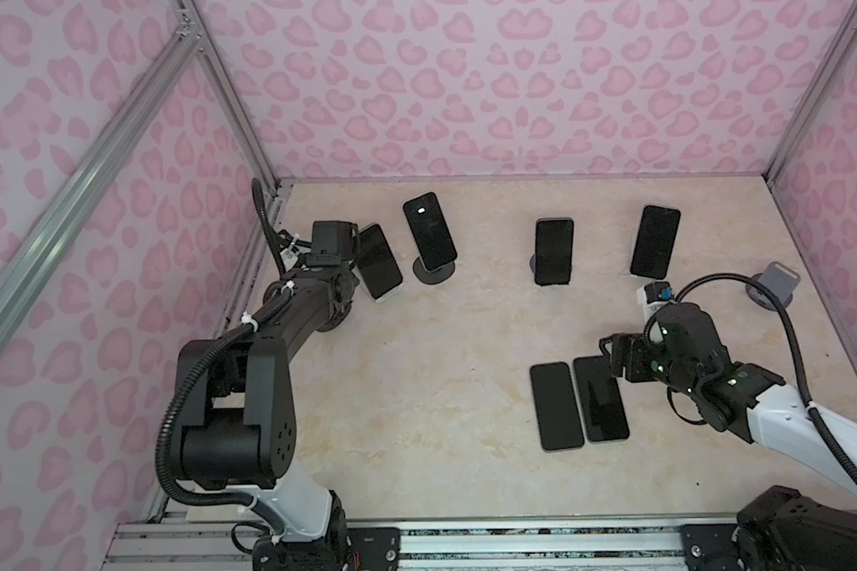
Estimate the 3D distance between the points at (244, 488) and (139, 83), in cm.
65.0
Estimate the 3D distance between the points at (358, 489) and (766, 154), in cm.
110.6
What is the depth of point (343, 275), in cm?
70.9
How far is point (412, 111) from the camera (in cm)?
111.9
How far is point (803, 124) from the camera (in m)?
1.127
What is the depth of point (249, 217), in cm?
119.4
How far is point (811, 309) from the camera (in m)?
1.024
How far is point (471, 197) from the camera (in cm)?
119.8
